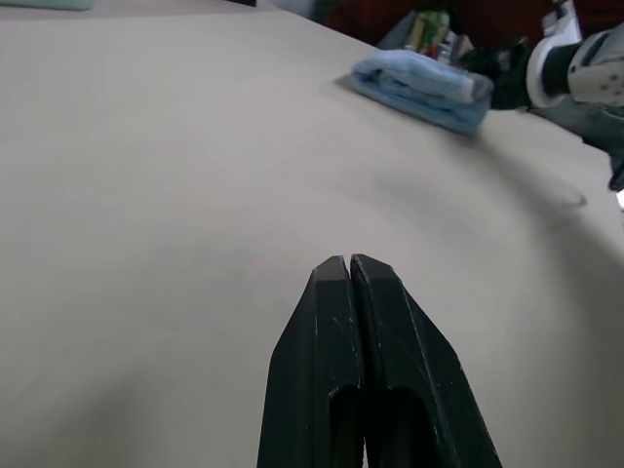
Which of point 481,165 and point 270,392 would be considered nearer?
point 270,392

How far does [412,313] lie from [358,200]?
0.196m

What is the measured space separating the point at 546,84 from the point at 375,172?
216 millimetres

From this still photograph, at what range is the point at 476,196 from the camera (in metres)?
0.326

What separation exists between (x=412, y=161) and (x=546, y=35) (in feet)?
0.693

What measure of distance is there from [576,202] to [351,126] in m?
0.235

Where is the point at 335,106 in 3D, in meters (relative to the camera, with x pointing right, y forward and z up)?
(0.025, 0.399, 0.134)

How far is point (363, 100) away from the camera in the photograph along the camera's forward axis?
435mm

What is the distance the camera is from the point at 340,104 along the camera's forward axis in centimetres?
40.5

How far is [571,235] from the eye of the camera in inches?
12.55

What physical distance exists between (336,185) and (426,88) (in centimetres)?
23.2

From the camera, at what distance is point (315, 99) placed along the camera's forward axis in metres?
0.398

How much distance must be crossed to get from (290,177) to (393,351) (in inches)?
8.18

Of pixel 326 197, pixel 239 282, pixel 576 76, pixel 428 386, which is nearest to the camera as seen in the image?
pixel 428 386

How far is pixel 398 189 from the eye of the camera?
0.293m

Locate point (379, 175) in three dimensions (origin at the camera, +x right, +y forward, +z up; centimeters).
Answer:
(5.3, 30.2, 4.7)

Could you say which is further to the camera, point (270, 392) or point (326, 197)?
point (326, 197)

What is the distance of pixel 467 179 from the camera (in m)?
0.348

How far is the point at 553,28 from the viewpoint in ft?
1.270

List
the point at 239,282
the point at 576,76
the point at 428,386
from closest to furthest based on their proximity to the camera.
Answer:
the point at 428,386
the point at 239,282
the point at 576,76

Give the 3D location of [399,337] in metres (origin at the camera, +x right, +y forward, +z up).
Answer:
(0.015, 0.066, -0.018)

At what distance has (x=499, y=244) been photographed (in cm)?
27.6

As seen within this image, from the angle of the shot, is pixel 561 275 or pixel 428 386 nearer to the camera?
pixel 428 386
